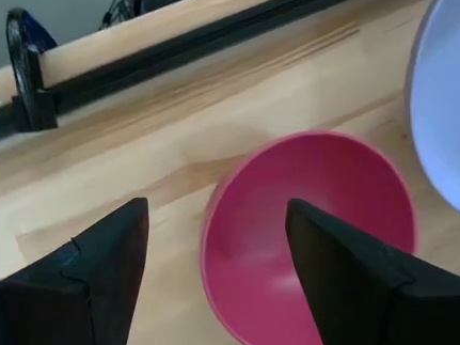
[request] Along the line the hand is pointing, how far ahead of the fingertips does the bowl at (262,230) lie?
[reply] 148 millimetres
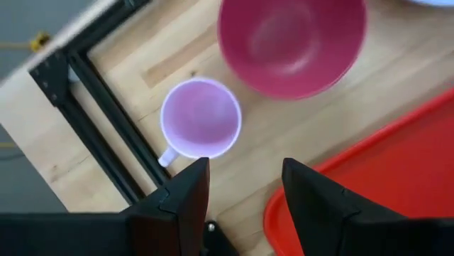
[request] Along the line the hand is pointing, how far ahead of the fingertips does the pink mug at (200,118) lie?
[reply] 209 millimetres
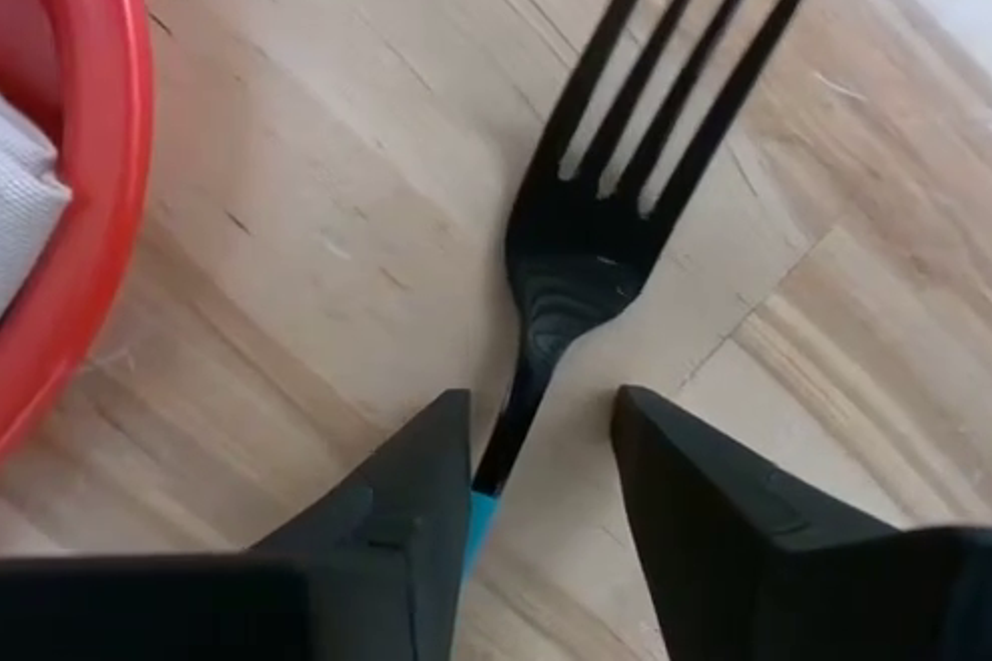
[request] Along the line the hand is pointing, how far ahead of the fingertips does the black fork at (600,241) lie?
[reply] 5 millimetres
